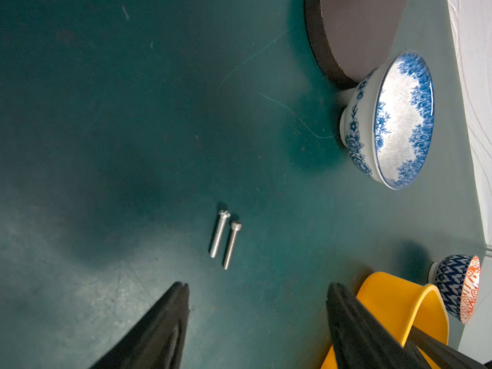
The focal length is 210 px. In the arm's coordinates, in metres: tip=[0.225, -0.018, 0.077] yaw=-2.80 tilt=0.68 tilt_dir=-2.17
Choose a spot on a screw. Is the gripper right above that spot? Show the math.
Screw: at (236, 226)
Where the gripper would land: (209, 246)
Offset right in the picture ≈ 0.020 m
Offset up in the picture ≈ 0.012 m
Picture right, in the arm's axes = (cos(yaw), sin(yaw)) = (cos(-2.80), sin(-2.80)) = (-0.942, -0.335)
Picture up, in the arm's axes = (-sin(yaw), cos(yaw)) = (0.335, -0.942)
Move = offset right * picture right + offset up * picture up = 0.020 * (-0.942, -0.335) + 0.012 * (0.335, -0.942) = (-0.015, -0.018) m
Target = tip + move = (0.225, -0.018) + (-0.015, -0.018) = (0.210, -0.036) m
Length of the move = sqrt((-0.015)^2 + (-0.018)^2) = 0.023 m
Lined up (within 0.02 m)? 0.023 >= 0.02, so no
